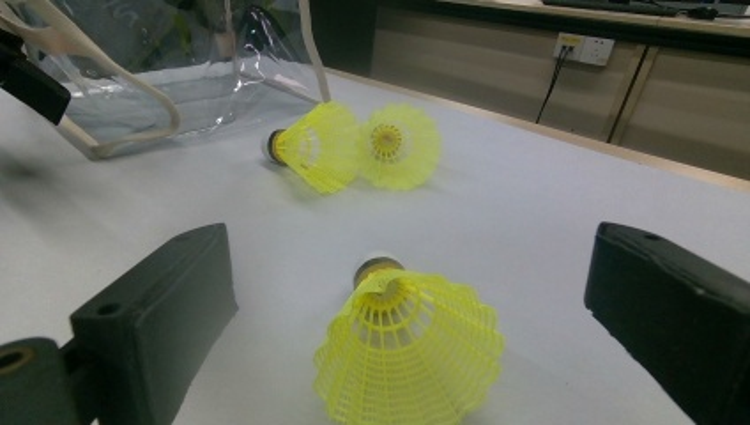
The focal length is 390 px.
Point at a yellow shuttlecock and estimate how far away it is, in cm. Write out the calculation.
Position in the image: (313, 146)
Edges: (296, 173), (354, 115)
Apparent size = √((354 - 296)² + (173 - 115)²) = 82 px
True size ≈ 6.0 cm
Distance from the camera = focal length · true size / apparent size = 390 · 6.0 / 82 = 28.5 cm
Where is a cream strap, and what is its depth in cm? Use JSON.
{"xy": [59, 39], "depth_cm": 23.9}
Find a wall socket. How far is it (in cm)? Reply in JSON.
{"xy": [591, 48], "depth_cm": 121.3}
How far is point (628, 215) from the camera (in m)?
0.281
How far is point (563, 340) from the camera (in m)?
0.180
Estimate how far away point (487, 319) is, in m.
0.132
